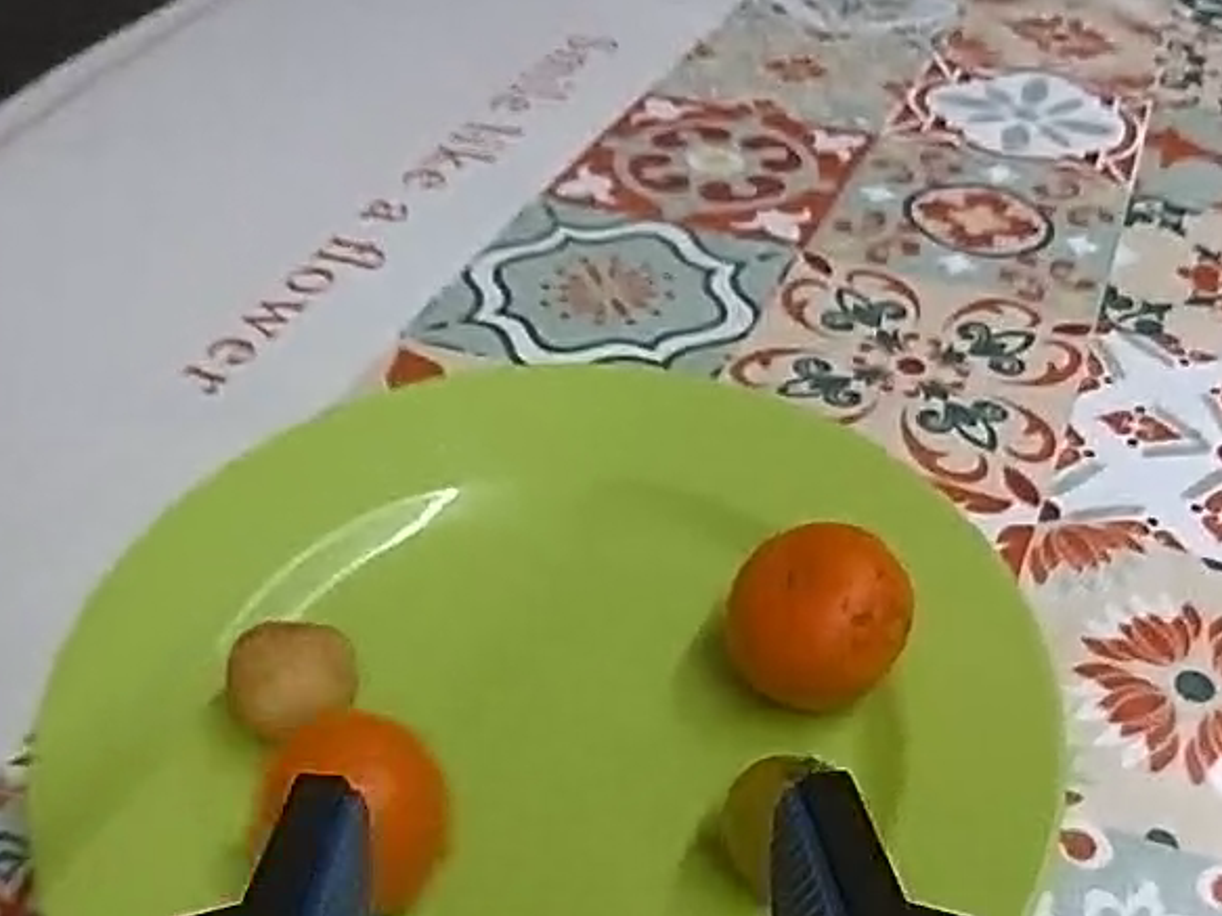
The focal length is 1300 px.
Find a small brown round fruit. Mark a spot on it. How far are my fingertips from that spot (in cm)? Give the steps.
Where the fingertips would meet: at (582, 814), depth: about 12.9 cm
Small brown round fruit: at (290, 675), depth: about 26.6 cm
Ahead = object depth - fingertip depth = 26.6 - 12.9 = 13.7 cm
Right of the fingertips: about -6.0 cm
Down from the fingertips: about 1.0 cm
Total distance = sqrt(ahead^2 + right^2 + down^2) = sqrt(13.7^2 + (-6.0)^2 + 1.0^2) = 15.0 cm
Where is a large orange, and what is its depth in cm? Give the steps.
Position in the image: (824, 600)
Edges: (781, 702), (856, 527)
Apparent size = sqrt((856 - 781)^2 + (702 - 527)^2) = 190 px
Real size: about 4.0 cm
Distance = focal length * real size / apparent size = 1300 * 4.0 / 190 = 27.4 cm
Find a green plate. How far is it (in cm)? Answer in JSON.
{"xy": [522, 541], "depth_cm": 32.0}
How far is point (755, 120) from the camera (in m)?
0.499
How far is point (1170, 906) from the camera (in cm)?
23.7
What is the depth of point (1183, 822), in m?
0.251
